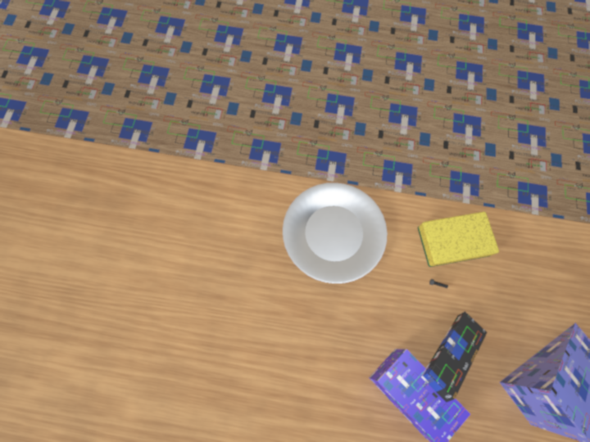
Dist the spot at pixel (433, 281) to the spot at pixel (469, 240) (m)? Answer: 0.08
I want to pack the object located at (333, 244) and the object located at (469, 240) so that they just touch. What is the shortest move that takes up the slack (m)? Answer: 0.05
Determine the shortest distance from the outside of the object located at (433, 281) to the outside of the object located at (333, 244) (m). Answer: 0.08
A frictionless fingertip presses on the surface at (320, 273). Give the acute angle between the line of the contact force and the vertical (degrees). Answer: 11
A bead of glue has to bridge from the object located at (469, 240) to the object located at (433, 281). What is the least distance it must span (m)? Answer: 0.02
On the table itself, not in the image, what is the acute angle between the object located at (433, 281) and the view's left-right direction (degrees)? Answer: 17
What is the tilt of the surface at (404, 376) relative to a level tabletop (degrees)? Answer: 0
